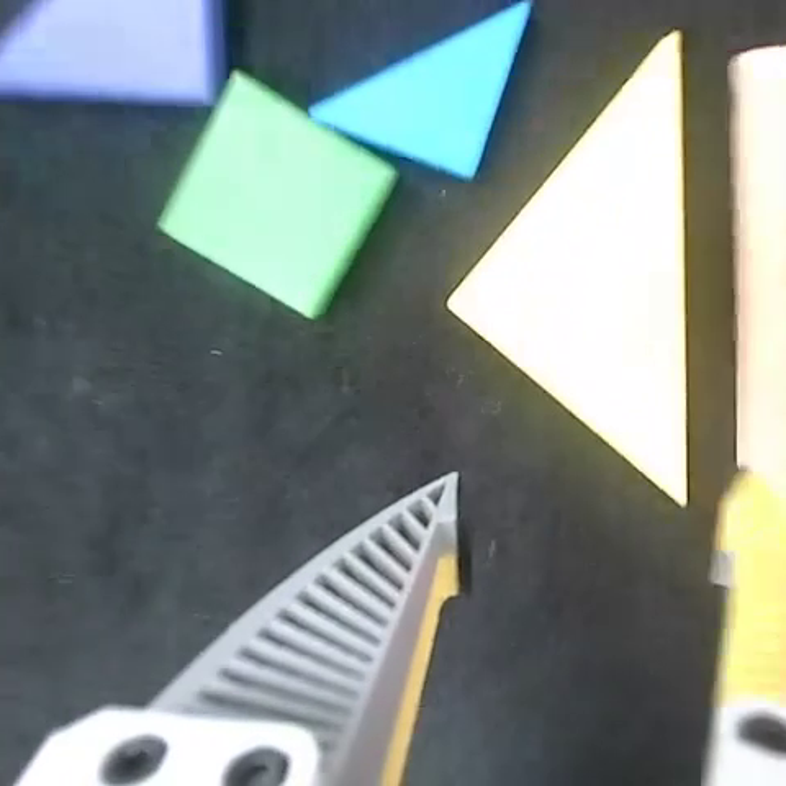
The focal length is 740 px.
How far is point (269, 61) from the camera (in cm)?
14.8
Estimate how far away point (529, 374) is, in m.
0.161
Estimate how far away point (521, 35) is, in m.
0.140
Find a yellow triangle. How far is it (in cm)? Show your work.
Position in the image: (600, 343)
Edges: (470, 270), (683, 267)
Size in the image = √((683 - 470)² + (270 - 267)²) = 213 px
Actual size ≈ 4.4 cm
Distance = focal length · actual size / size in the image = 740 · 4.4 / 213 = 15.3 cm
